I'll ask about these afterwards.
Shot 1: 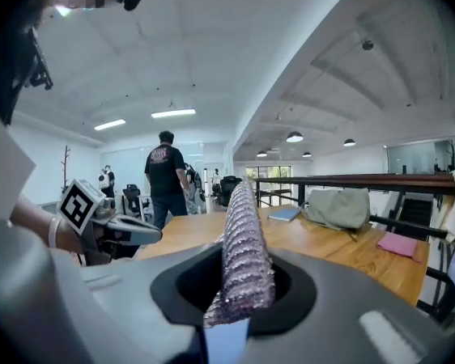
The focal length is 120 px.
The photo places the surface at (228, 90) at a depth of 3.0 meters.
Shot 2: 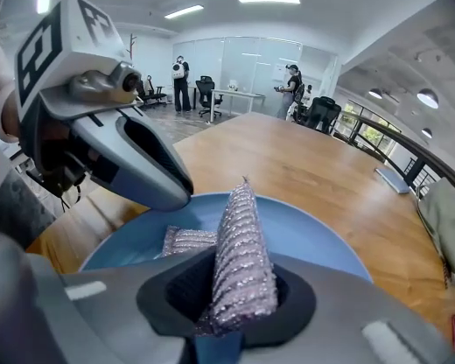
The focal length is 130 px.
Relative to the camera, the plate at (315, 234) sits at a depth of 0.1 meters.
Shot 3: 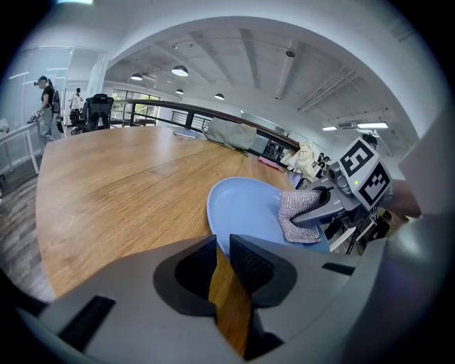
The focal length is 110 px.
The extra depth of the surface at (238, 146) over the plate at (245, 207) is 0.5 meters.
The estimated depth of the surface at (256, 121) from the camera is 4.6 meters.
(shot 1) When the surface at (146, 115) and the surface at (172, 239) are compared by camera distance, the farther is the surface at (146, 115).
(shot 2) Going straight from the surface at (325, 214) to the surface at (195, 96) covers 4.6 meters.
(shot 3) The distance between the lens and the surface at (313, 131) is 4.1 meters.
